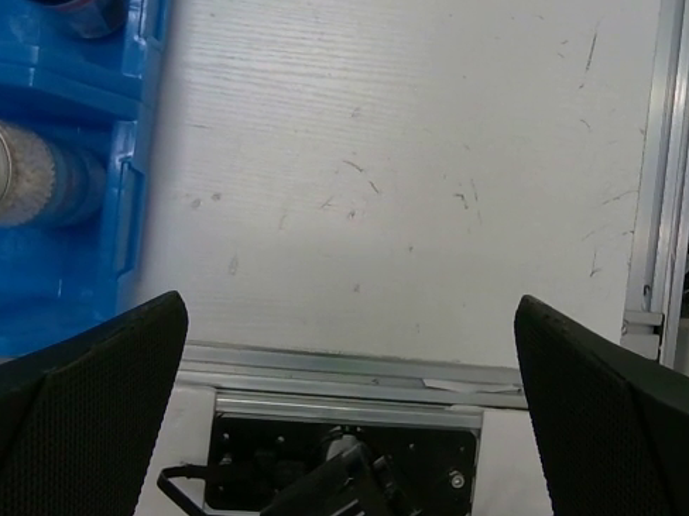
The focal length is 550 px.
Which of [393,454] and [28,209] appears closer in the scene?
[28,209]

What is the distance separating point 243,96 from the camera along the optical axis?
40.4 cm

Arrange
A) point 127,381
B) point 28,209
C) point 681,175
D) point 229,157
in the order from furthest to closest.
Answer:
point 681,175, point 229,157, point 28,209, point 127,381

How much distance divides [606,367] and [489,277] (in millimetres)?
341

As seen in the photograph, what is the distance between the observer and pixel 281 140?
1.337 ft

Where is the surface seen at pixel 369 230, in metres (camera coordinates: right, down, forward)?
(0.019, -0.021, 0.417)

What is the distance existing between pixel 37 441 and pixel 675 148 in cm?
50.4

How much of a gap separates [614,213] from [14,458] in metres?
0.442

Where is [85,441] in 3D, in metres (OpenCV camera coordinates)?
(-0.046, 0.033, 0.102)

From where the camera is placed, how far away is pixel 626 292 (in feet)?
1.428

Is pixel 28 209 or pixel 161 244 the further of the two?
pixel 161 244

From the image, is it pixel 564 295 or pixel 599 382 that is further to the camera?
pixel 564 295

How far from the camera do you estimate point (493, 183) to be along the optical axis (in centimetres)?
42.1

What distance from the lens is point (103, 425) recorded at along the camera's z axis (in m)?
0.108

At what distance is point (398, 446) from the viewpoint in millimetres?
421

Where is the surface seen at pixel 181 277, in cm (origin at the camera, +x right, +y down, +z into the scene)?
(-11.8, 1.4, 40.9)

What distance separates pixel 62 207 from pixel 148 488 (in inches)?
8.49

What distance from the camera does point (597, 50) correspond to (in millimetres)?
420

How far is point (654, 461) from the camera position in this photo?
0.075 metres

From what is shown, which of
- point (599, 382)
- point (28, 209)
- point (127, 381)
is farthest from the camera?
point (28, 209)

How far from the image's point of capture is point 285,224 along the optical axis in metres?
0.412

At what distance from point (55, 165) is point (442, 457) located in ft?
1.090
